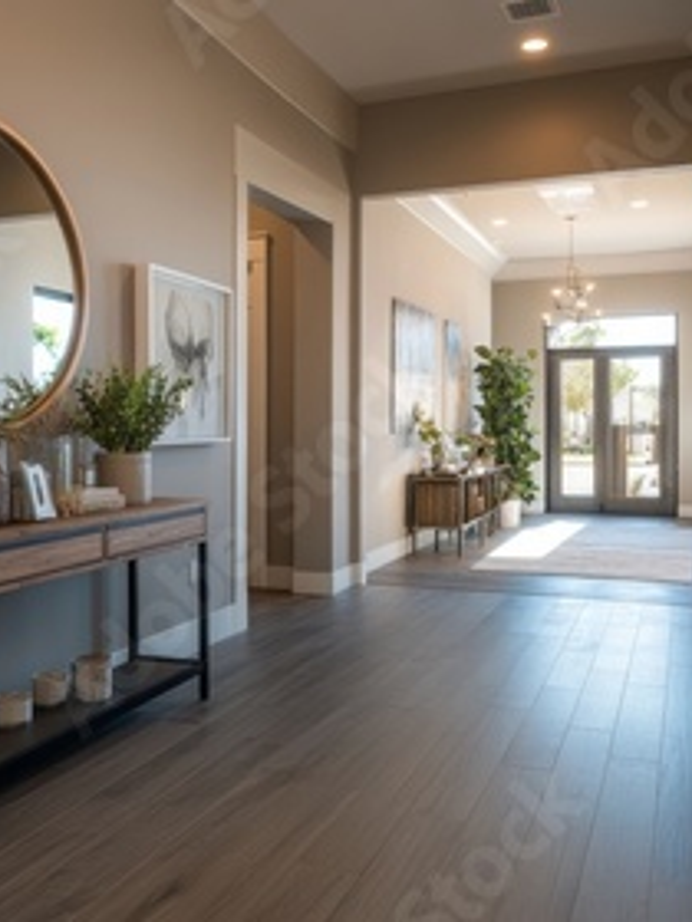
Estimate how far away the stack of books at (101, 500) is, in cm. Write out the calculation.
Edge pixels: (70, 501), (126, 499)
True span ≈ 21.2 cm
Span in the image = sqrt((126 - 70)^2 + (501 - 499)^2) = 56 px
Focal length ≈ 940 px
Depth = focal length * true span / span in the image = 940 * 21.2 / 56 = 355.9 cm
